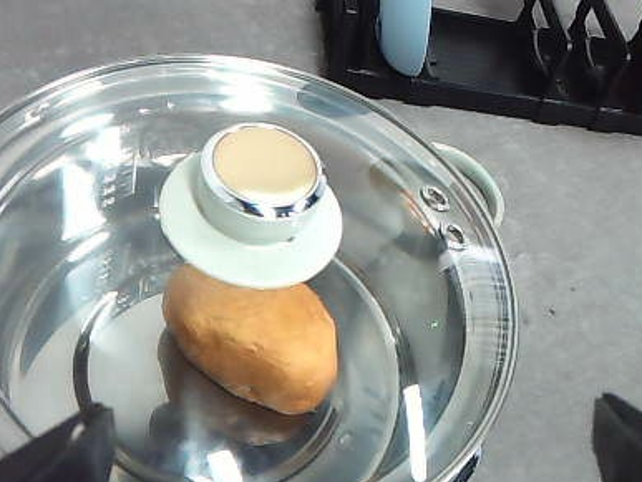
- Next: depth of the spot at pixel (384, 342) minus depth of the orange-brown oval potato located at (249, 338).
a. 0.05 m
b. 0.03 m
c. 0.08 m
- c
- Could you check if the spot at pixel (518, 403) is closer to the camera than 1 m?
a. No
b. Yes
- b
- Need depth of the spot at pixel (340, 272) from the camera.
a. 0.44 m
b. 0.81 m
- a
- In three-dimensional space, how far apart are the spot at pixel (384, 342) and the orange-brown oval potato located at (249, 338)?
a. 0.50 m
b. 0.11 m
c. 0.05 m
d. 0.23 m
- b
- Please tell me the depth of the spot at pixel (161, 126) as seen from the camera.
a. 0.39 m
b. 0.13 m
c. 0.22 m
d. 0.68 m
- a
